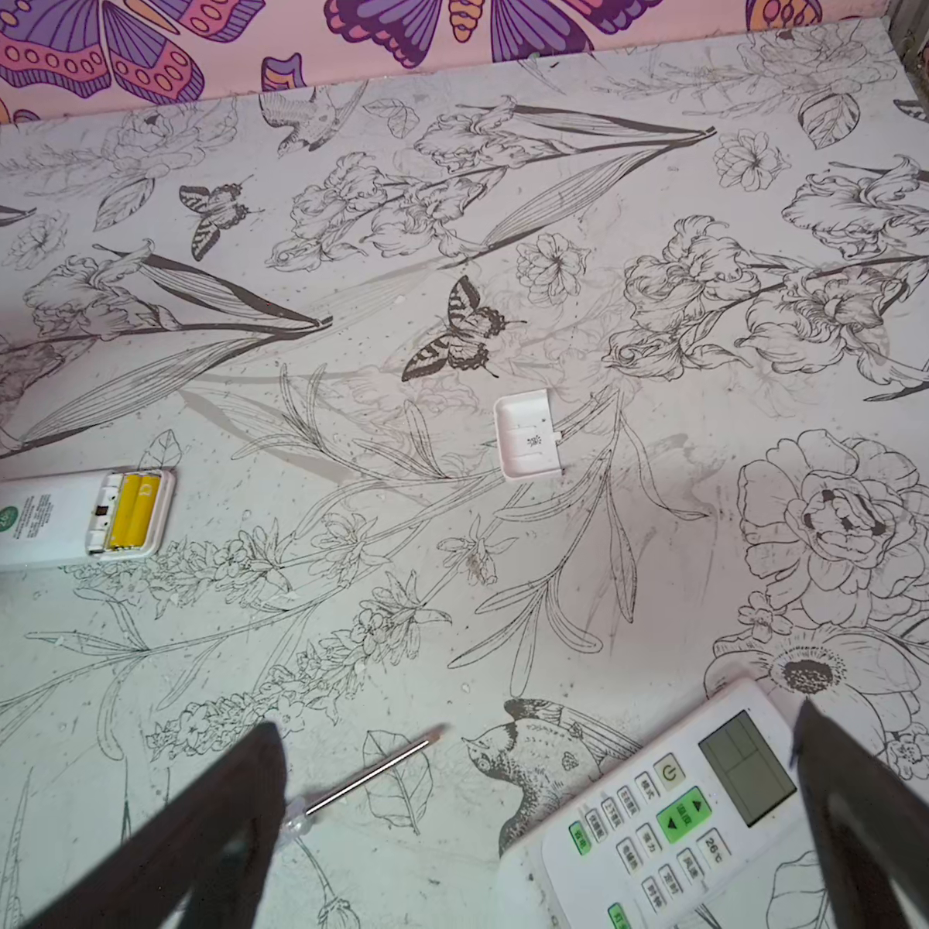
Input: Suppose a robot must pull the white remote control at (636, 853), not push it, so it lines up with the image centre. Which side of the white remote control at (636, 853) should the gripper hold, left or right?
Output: left
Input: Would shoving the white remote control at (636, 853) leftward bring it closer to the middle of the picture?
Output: yes
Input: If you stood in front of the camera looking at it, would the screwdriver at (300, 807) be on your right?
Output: yes
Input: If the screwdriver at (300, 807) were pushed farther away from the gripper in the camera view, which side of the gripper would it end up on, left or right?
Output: left
